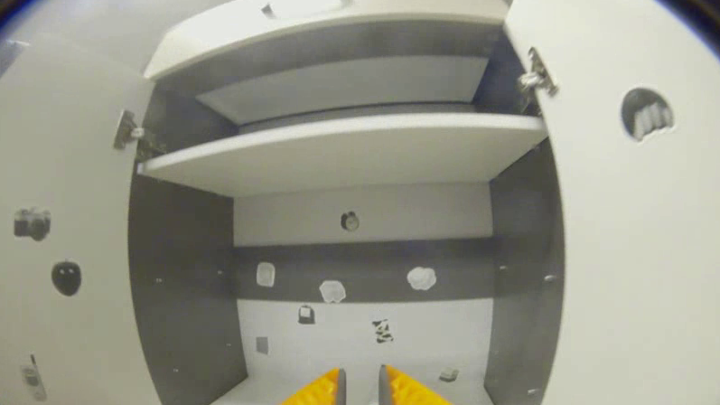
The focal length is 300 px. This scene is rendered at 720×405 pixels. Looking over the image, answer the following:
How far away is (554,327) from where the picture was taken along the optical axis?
0.220m

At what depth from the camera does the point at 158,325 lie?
30.1cm

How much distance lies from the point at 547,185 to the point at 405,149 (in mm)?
155

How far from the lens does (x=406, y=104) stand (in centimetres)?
50.1

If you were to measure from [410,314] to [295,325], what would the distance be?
0.223 metres

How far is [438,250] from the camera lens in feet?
1.609

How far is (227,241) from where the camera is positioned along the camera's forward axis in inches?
20.58

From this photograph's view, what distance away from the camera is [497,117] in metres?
0.222

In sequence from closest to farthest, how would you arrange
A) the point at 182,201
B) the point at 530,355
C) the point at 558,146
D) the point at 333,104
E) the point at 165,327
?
1. the point at 558,146
2. the point at 530,355
3. the point at 165,327
4. the point at 182,201
5. the point at 333,104

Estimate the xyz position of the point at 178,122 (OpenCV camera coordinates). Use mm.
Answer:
(-291, -162, 393)

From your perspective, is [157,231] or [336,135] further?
[157,231]

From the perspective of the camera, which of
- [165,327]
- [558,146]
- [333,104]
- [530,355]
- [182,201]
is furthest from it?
[333,104]

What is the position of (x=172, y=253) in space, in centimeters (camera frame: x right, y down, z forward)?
(-28.5, 7.6, 36.9)

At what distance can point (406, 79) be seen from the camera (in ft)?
1.336

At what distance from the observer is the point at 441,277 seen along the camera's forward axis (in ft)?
1.575

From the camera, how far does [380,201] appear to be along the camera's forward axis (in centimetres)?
52.4

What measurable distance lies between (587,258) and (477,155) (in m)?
0.183

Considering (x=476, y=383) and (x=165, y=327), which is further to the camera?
(x=476, y=383)

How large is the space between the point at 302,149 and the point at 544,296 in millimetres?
313

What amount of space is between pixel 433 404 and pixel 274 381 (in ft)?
1.778

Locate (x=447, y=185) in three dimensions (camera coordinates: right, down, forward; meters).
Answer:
(0.157, -0.038, 0.506)

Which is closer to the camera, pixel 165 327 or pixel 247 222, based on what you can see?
pixel 165 327

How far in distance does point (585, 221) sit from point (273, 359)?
0.587m
